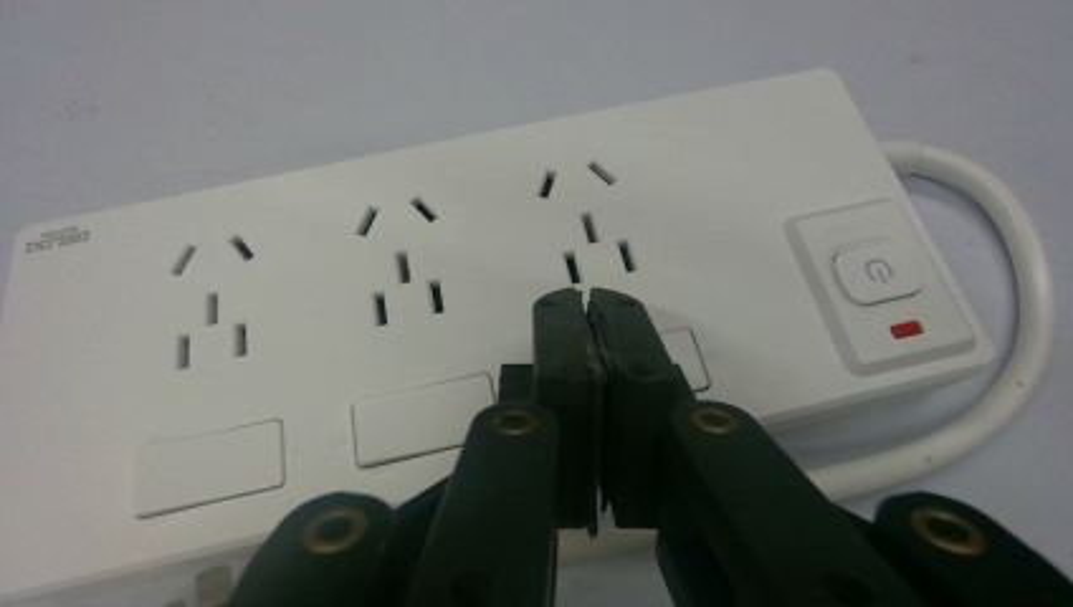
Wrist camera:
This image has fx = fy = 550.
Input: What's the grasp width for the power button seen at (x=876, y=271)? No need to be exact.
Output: 2 centimetres
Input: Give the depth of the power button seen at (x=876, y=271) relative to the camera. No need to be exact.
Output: 12 centimetres
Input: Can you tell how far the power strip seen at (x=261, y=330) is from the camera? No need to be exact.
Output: 12 centimetres
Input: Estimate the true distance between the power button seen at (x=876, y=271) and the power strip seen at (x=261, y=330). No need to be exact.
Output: 14 centimetres
